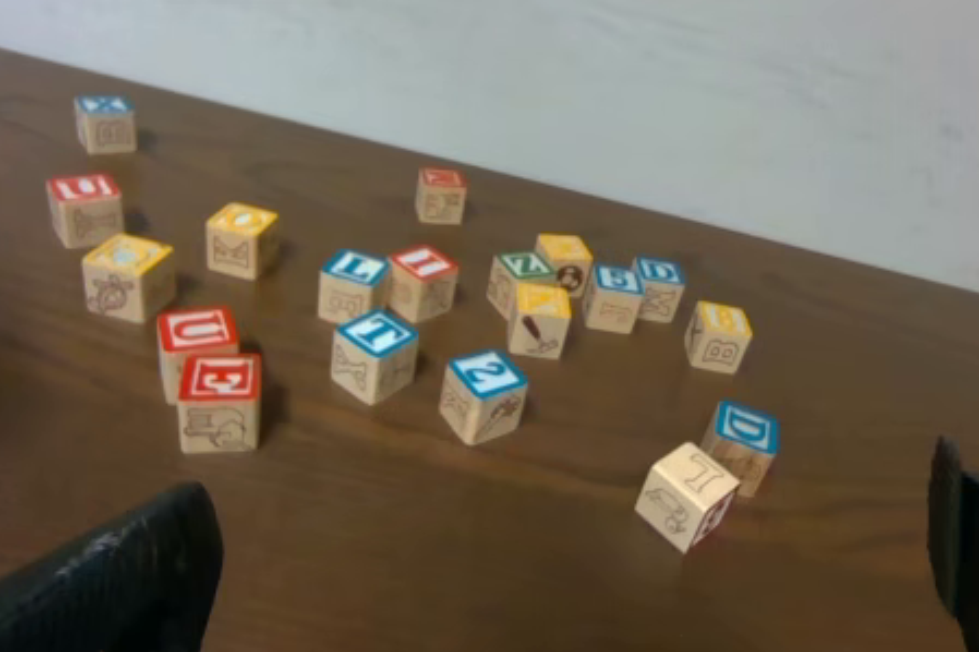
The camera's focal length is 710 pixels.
If one sentence says the pale yellow-faced cube at (x=243, y=238) is not left of centre and another says the pale yellow-faced cube at (x=243, y=238) is not right of centre, which sentence is correct, the first or the second?
the second
Placing a thin print of this photo face down on a lightbox and looking down through the paper, which side would the pale yellow-faced cube at (x=243, y=238) appear on: right or left?
right
